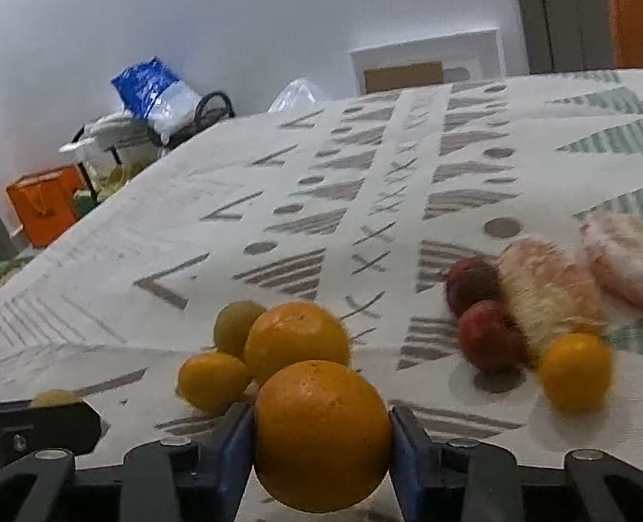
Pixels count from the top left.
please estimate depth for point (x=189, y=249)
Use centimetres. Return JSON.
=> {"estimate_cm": 34.1}
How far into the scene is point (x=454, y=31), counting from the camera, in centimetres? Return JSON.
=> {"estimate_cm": 159.3}
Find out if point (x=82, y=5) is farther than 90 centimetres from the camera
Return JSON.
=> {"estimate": true}
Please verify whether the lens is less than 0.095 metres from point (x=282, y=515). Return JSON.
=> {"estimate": false}
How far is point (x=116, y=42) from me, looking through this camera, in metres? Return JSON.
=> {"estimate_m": 1.981}
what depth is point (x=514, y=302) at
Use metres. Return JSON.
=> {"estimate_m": 0.215}
